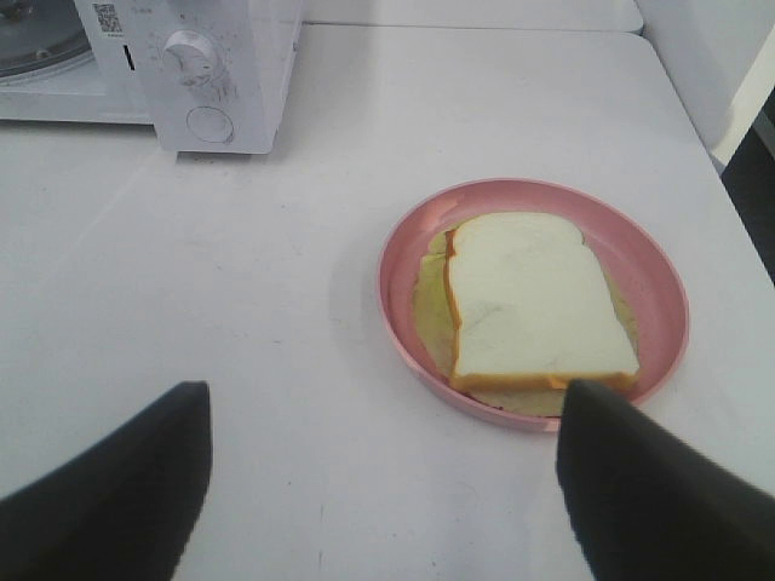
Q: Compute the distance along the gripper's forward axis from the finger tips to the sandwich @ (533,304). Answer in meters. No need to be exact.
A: Close to 0.24 m.
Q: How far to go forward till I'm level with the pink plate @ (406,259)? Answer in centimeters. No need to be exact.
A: Looks like 32 cm.
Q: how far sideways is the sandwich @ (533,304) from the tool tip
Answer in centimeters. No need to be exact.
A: It comes to 10 cm right.
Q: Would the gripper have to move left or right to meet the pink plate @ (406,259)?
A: Confirmed: right.
